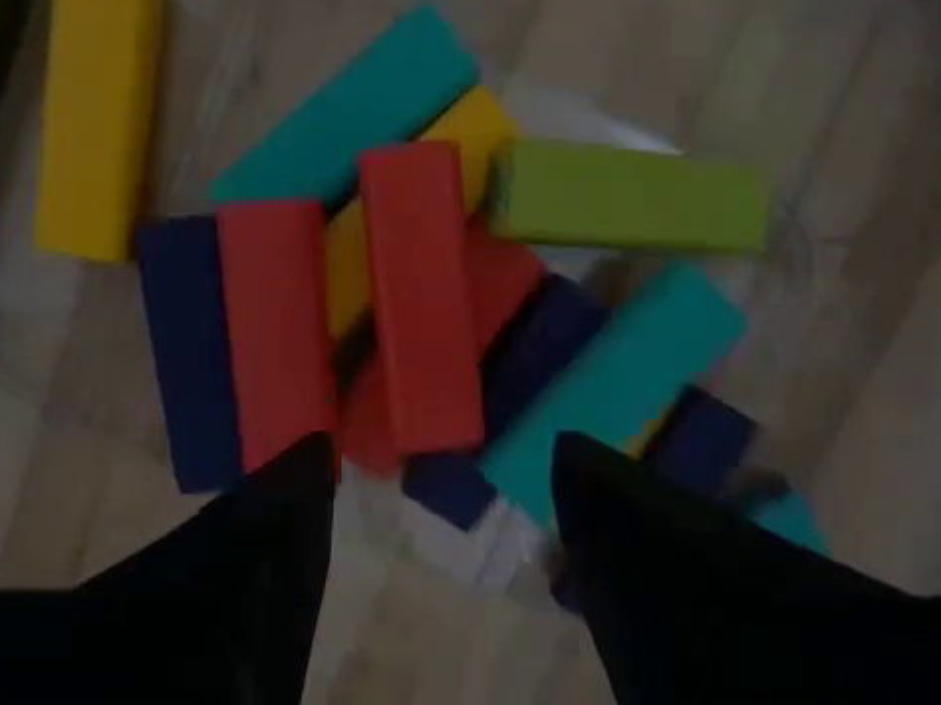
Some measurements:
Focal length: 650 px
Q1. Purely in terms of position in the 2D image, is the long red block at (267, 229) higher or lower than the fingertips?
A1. higher

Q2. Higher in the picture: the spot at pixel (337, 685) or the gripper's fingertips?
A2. the gripper's fingertips

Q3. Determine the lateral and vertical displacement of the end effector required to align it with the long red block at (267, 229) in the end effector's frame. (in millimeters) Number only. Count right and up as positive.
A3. [-40, 31]

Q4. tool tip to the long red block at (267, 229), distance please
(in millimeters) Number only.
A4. 76

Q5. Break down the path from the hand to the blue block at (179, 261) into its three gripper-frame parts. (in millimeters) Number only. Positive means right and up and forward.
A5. [-62, 23, 58]

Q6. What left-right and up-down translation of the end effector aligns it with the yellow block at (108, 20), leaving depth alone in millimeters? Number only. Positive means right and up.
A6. [-81, 79]

